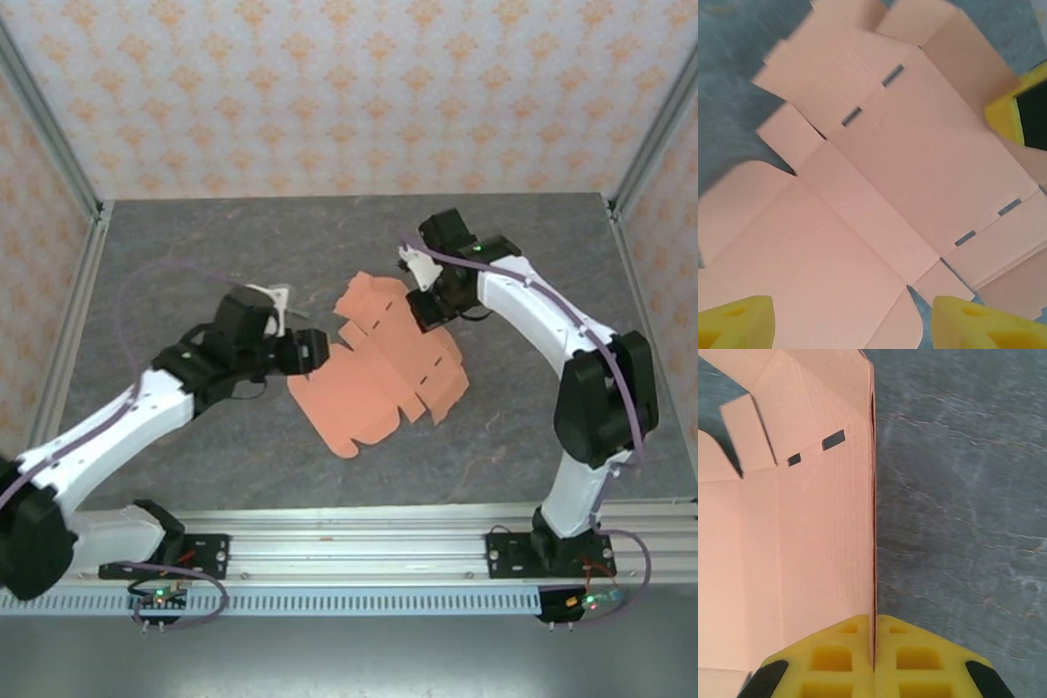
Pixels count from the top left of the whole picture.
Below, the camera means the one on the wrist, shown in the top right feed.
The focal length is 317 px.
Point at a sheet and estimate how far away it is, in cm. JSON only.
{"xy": [860, 201], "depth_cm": 26.9}
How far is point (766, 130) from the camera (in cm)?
25.2
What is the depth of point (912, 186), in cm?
26.8
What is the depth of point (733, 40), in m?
0.28
